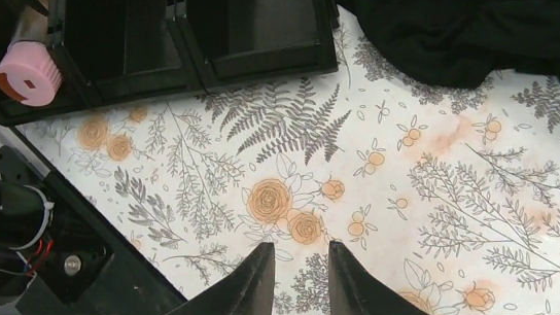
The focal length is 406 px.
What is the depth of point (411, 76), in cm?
33.3
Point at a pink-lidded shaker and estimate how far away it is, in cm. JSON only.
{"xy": [26, 73], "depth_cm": 34.0}
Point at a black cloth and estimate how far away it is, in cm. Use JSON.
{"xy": [489, 10], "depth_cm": 27.5}
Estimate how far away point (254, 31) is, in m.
0.384
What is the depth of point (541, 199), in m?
0.296
